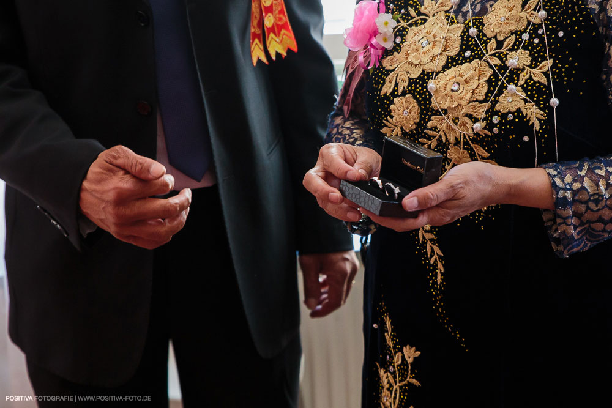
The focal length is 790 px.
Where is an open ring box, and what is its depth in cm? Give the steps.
Location: (398, 174)
Edge pixels: (357, 204), (432, 150)
Size in the image = sqrt((432 - 357)^2 + (204 - 150)^2) = 92 px
True size ≈ 9.0 cm
Depth = focal length * true size / size in the image = 790 * 9.0 / 92 = 77.3 cm
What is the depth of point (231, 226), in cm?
95.6
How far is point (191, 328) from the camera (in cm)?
99.2
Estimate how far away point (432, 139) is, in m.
0.81
